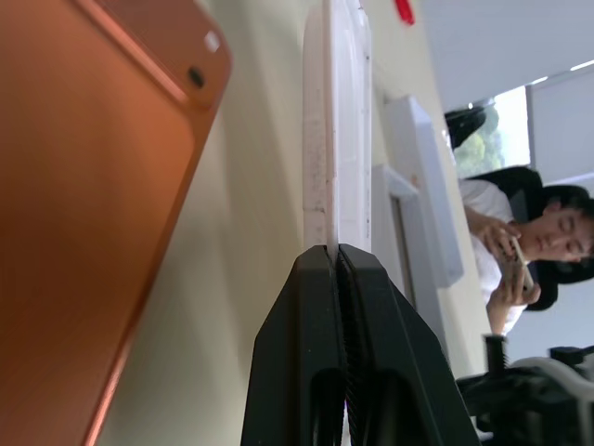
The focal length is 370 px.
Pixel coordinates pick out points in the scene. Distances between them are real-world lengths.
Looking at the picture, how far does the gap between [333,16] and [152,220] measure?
0.08 meters

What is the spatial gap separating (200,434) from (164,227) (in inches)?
2.29

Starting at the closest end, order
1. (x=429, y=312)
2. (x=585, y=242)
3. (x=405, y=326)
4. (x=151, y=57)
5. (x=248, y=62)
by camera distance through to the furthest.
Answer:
(x=405, y=326) < (x=151, y=57) < (x=248, y=62) < (x=429, y=312) < (x=585, y=242)

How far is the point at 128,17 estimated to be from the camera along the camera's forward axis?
3.83 inches

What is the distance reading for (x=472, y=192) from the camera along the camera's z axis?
1.06m

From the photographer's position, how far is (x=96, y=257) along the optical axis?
0.09m

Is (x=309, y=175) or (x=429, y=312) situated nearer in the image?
(x=309, y=175)

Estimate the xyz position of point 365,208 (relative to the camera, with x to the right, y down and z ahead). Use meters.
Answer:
(0.025, -0.006, 0.135)

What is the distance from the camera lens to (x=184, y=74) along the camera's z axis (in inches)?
4.38

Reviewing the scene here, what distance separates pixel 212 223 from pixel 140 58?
0.173 feet

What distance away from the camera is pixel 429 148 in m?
0.40

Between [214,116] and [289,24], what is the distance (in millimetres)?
115

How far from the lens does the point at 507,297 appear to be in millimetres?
905

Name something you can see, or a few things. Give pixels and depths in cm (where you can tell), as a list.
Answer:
- person (555, 234): 92.9 cm
- phone (83, 185)

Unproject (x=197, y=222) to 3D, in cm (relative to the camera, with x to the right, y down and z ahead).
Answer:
(-3.2, -0.1, 11.6)

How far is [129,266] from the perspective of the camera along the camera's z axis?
92mm

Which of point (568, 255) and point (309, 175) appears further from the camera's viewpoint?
point (568, 255)

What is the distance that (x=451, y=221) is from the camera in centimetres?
39.1
